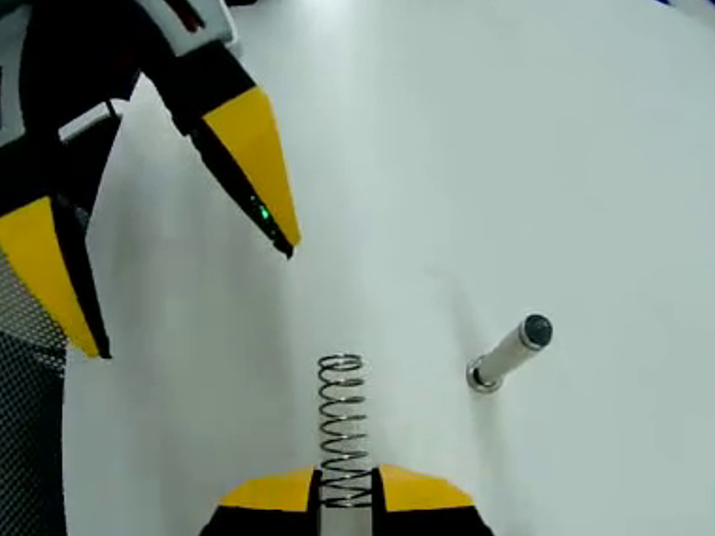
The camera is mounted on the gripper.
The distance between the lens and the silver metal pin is 0.115 m.
